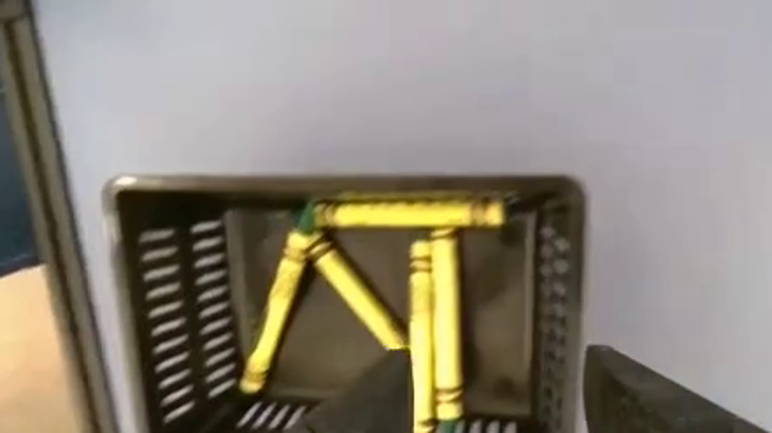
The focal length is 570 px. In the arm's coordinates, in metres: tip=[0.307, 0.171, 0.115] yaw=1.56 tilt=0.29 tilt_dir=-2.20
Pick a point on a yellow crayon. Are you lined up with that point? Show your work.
Yellow crayon: at (292, 267)
Going straight down, the gripper lands at: (538, 287)
Offset right in the picture ≈ -0.096 m
Offset up in the picture ≈ 0.003 m
Picture right, in the arm's axes = (cos(yaw), sin(yaw)) = (cos(1.56), sin(1.56)) = (0.011, 1.000)
Picture up, in the arm's axes = (-sin(yaw), cos(yaw)) = (-1.000, 0.011)
Move = offset right × picture right + offset up × picture up = -0.096 × (0.011, 1.000) + 0.003 × (-1.000, 0.011) = (-0.004, -0.096) m
Target = tip + move = (0.307, 0.171) + (-0.004, -0.096) = (0.303, 0.075) m
Distance to move = √((-0.004)² + (-0.096)²) = 0.096 m
Lined up (within 0.02 m)? 0.096 ≥ 0.02, so no
